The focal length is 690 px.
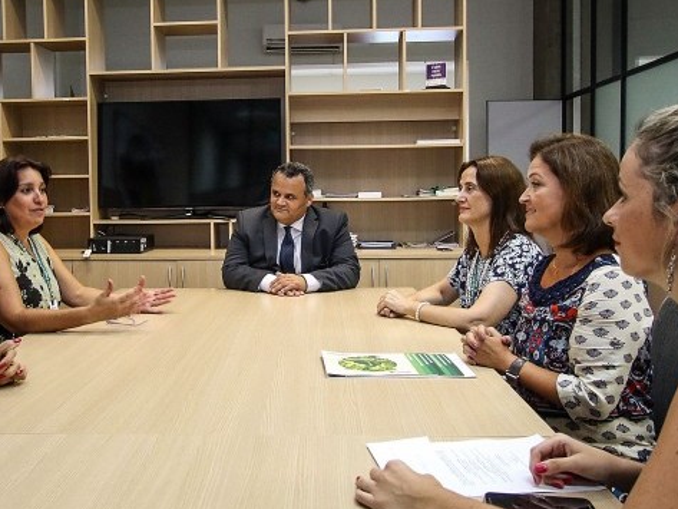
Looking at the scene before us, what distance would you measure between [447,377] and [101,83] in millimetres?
4315

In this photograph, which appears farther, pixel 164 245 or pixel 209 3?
pixel 209 3

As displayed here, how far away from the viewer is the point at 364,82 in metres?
6.48

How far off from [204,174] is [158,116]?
556 millimetres

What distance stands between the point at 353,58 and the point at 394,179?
1670 mm

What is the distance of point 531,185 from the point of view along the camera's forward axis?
6.51ft

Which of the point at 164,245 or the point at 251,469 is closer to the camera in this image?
the point at 251,469

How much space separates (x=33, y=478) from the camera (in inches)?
46.1

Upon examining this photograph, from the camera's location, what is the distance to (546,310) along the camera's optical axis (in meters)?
1.89

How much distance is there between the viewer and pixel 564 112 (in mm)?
6360

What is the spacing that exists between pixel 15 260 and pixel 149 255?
7.79 feet

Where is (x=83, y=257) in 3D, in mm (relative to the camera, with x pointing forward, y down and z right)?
(4852, 21, -1841)

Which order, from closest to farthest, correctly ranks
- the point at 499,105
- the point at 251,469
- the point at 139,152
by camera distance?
the point at 251,469 → the point at 139,152 → the point at 499,105

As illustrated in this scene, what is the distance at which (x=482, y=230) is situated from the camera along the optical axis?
2.73m

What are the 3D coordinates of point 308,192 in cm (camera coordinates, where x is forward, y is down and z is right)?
(361, -32, -16)

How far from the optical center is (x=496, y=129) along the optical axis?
20.9 ft

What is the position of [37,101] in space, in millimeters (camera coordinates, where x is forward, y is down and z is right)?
(4838, -1116, -2187)

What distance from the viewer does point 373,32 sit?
4885 millimetres

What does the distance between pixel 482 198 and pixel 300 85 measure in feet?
13.7

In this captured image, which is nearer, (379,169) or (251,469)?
(251,469)

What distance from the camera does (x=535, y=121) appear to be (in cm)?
640

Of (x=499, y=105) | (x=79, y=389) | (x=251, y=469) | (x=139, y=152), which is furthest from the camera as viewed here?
(x=499, y=105)

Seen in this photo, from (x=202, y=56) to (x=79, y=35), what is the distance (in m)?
1.29
